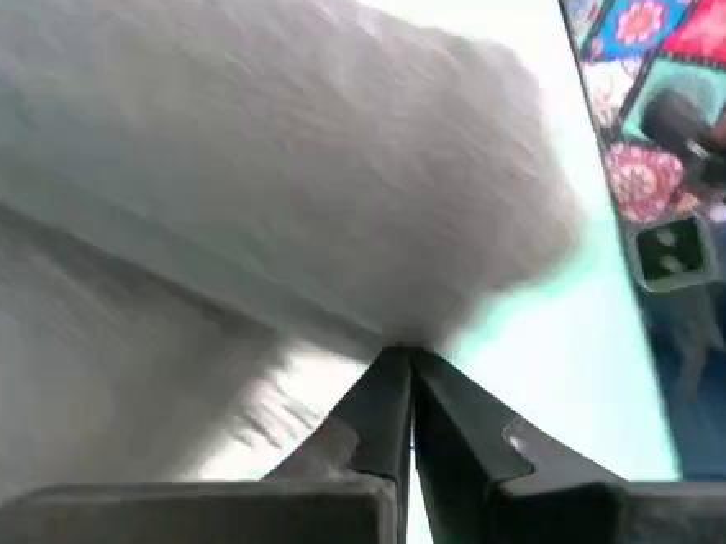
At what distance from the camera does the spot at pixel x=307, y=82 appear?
12.2cm.
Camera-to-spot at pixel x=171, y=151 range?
11.5cm.
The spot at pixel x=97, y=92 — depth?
11.4cm.
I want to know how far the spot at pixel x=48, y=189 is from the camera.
11.3cm.
